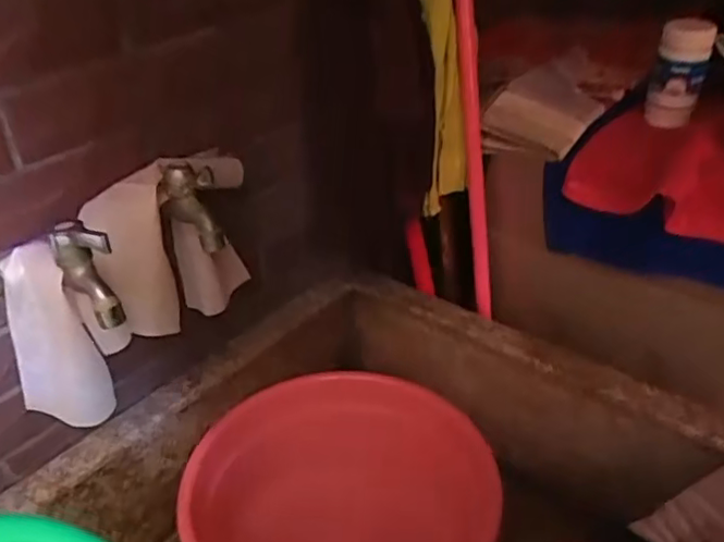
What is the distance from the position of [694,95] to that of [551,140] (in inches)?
7.56

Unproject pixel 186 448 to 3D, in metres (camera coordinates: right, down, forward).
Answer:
(-0.215, 0.218, 0.798)

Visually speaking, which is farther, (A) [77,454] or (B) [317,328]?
(B) [317,328]

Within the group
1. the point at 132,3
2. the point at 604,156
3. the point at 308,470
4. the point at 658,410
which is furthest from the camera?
the point at 308,470

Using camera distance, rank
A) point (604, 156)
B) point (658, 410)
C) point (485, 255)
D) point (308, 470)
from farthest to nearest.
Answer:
point (485, 255), point (308, 470), point (604, 156), point (658, 410)

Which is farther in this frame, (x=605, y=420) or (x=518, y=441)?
(x=518, y=441)

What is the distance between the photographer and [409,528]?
86.1cm

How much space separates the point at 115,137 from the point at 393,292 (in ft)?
1.427

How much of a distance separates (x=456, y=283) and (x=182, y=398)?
1.517 ft

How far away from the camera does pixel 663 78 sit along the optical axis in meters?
0.828

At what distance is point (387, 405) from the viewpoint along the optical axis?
880 mm

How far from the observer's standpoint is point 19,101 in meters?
0.510

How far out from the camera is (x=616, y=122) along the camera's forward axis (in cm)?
83.7

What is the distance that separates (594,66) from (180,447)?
30.58 inches

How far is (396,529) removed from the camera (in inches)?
34.20

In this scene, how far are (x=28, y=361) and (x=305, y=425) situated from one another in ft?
1.333

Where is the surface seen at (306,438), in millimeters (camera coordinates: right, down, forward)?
(-75, 226, 888)

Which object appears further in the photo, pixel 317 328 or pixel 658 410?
pixel 317 328

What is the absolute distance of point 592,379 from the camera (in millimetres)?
767

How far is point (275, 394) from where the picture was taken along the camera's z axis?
2.871ft

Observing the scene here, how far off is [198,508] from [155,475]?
0.269ft

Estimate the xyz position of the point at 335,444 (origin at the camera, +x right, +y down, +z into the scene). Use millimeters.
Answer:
(-36, 236, 895)

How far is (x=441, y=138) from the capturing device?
84.3 cm
